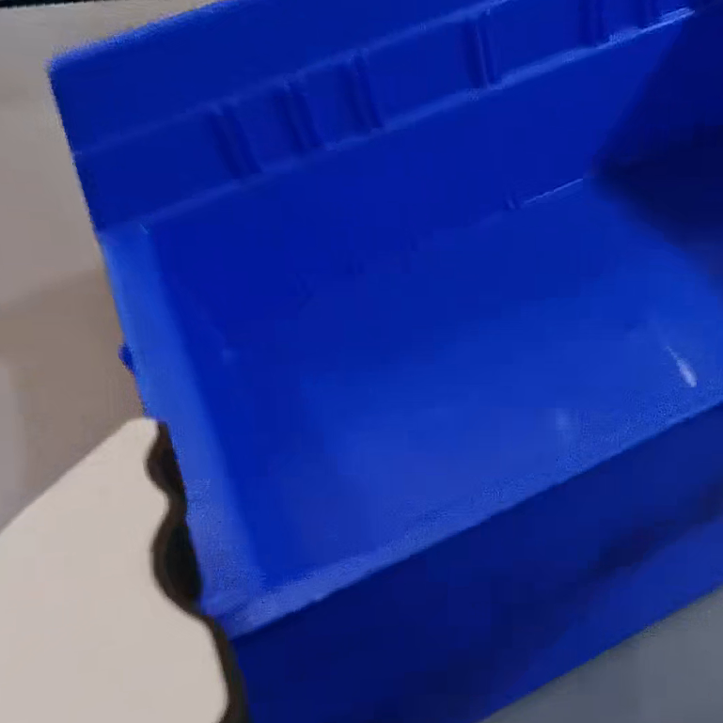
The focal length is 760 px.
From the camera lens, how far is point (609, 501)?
0.116 m

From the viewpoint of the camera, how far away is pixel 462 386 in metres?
0.257

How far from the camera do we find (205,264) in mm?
295

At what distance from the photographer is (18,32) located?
2.030 feet
